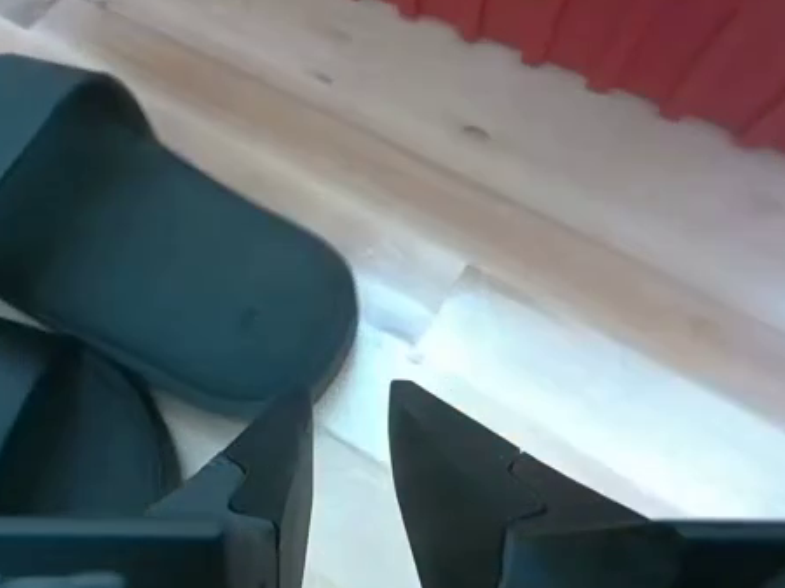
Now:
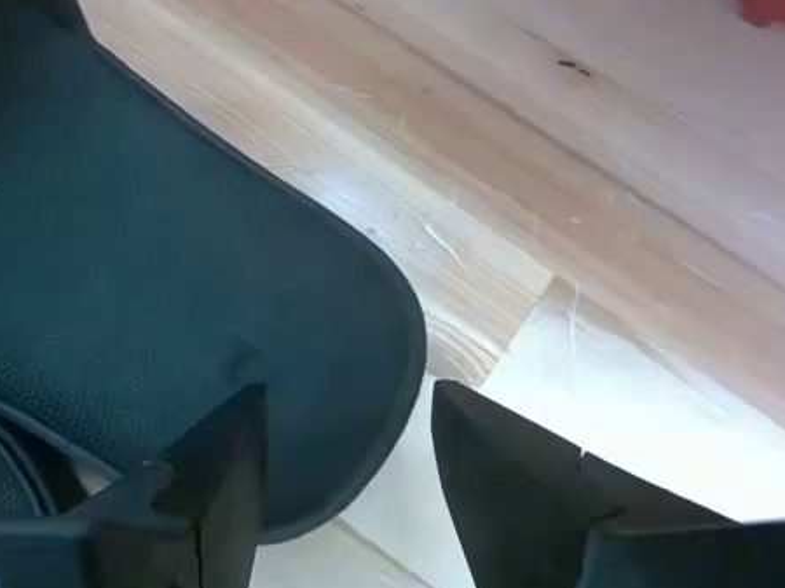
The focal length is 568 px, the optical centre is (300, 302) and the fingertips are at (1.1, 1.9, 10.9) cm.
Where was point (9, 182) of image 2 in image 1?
[110, 228]
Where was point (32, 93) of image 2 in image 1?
[123, 176]
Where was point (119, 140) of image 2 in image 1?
[178, 200]
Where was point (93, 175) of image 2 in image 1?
[162, 222]
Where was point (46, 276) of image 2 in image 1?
[133, 282]
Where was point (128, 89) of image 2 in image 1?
[181, 169]
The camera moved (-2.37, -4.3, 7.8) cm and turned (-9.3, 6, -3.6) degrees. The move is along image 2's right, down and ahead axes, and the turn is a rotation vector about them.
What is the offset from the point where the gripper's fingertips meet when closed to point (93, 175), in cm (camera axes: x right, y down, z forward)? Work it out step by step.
Same point in image 1: (162, 222)
Lens distortion: small
Without the rotation = (162, 222) rotated by (9.3, -6, 3.6) degrees = (99, 109)
Parallax in y = 109 - 175 = -66 px
Pixels from centre = 109 - 302 = -193 px
Depth = (focal length × move down - pixels from centre × move ahead) / parallax = (568 × (-4.3) - (-193) × 7.8) / (-66) = (-2442.4 - (-1505.4)) / (-66) = -937 / (-66) = 14.2 cm
Right of the camera = (x - centre x) × depth / focal length = (93 - 300) × 14.2 / 568 = -5.2 cm
Down from the camera = (y - centre y) × depth / focal length = (175 - 302) × 14.2 / 568 = -3.2 cm
Offset = (right, down, depth) - fingertips = (-5.2, -3.2, 14.2) - (1.1, 1.9, 10.9) = (-6.3, -5.1, 3.3) cm
Between the fingers? no
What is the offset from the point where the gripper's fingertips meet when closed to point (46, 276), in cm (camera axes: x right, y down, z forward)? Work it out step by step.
Same point in image 1: (133, 282)
Lens distortion: small
Without the rotation = (133, 282) rotated by (9.3, -6, 3.6) degrees = (66, 173)
Parallax in y = 173 - 276 = -103 px
Pixels from centre = 173 - 302 = -129 px
Depth = (focal length × move down - pixels from centre × move ahead) / parallax = (568 × (-4.3) - (-129) × 7.8) / (-103) = (-2442.4 - (-1006.2)) / (-103) = -1436.2 / (-103) = 13.9 cm
Right of the camera = (x - centre x) × depth / focal length = (46 - 300) × 13.9 / 568 = -6.2 cm
Down from the camera = (y - centre y) × depth / focal length = (276 - 302) × 13.9 / 568 = -0.6 cm
Offset = (right, down, depth) - fingertips = (-6.2, -0.6, 13.9) - (1.1, 1.9, 10.9) = (-7.3, -2.5, 3.0) cm
Between the fingers? no
